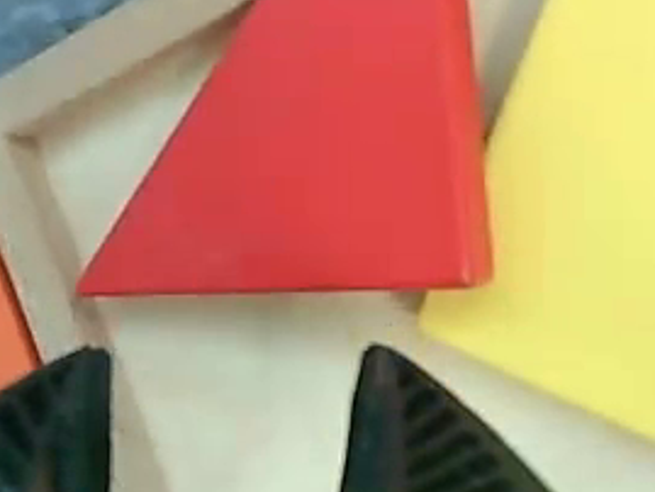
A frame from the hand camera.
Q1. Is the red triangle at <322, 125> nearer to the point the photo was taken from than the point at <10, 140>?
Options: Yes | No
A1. Yes

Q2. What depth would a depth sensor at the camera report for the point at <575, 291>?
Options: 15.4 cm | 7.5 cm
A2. 15.4 cm

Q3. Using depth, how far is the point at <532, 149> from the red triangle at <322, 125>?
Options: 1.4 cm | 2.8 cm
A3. 2.8 cm

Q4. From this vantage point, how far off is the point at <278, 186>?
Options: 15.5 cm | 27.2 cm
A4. 15.5 cm

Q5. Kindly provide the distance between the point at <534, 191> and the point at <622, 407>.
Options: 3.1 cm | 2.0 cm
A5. 3.1 cm

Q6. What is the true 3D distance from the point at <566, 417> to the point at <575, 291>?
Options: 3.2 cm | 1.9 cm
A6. 1.9 cm

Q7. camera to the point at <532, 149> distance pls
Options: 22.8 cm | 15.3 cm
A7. 15.3 cm

